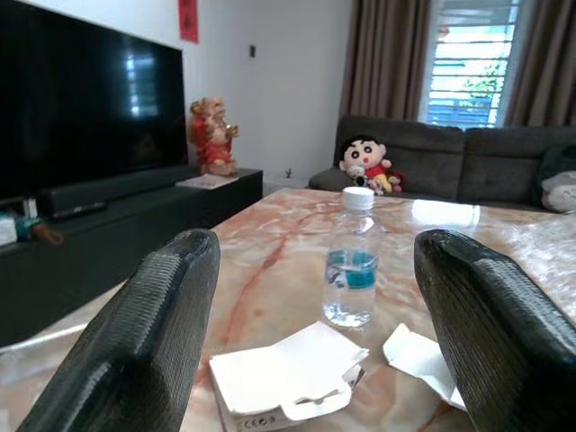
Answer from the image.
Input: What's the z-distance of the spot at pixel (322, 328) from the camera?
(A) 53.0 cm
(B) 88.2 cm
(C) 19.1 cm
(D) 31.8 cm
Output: (D)
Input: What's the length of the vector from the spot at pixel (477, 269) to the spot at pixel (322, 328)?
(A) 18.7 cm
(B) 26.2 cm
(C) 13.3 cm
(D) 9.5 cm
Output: (B)
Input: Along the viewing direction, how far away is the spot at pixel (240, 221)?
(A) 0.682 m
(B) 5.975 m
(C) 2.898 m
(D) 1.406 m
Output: (A)
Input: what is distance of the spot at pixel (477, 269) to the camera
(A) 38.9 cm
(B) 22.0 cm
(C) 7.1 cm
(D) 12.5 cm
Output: (C)
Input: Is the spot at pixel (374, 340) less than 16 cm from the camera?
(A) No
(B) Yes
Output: (A)
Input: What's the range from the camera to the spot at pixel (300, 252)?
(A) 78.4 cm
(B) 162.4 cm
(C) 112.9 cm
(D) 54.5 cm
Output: (D)
